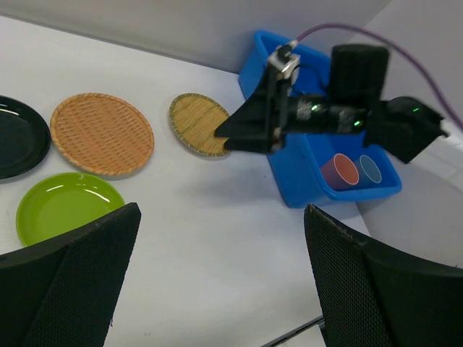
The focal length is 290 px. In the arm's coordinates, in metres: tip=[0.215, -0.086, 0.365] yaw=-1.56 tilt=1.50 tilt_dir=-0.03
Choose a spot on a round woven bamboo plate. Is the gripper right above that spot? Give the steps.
Round woven bamboo plate: at (102, 134)
Going straight down, the gripper lands at: (94, 307)
Gap right in the picture ≈ -0.066 m (measured parallel to the ground, though from here the point appears right of the landing spot)
Gap up in the picture ≈ 0.287 m
Picture right, in the arm's axes = (cos(yaw), sin(yaw)) = (cos(-1.56), sin(-1.56)) = (0.011, -1.000)
Picture up, in the arm's axes = (-sin(yaw), cos(yaw)) = (1.000, 0.011)
Move = gap right * picture right + gap up * picture up = -0.066 * (0.011, -1.000) + 0.287 * (1.000, 0.011) = (0.286, 0.069) m
New position = tip + move = (0.215, -0.086) + (0.286, 0.069) = (0.501, -0.017) m
Length of the move = sqrt(0.286^2 + 0.069^2) = 0.294 m
Lined up (within 0.02 m)? 0.294 >= 0.02, so no
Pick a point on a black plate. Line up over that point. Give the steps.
Black plate: at (24, 131)
Going straight down, the gripper lands at: (94, 307)
Gap right in the picture ≈ -0.173 m
Gap up in the picture ≈ 0.238 m
Picture right, in the arm's axes = (cos(yaw), sin(yaw)) = (cos(-1.56), sin(-1.56)) = (0.011, -1.000)
Picture up, in the arm's axes = (-sin(yaw), cos(yaw)) = (1.000, 0.011)
Move = gap right * picture right + gap up * picture up = -0.173 * (0.011, -1.000) + 0.238 * (1.000, 0.011) = (0.236, 0.176) m
New position = tip + move = (0.215, -0.086) + (0.236, 0.176) = (0.451, 0.090) m
Length of the move = sqrt(0.236^2 + 0.176^2) = 0.294 m
Already lined up (within 0.02 m)? 0.294 >= 0.02, so no
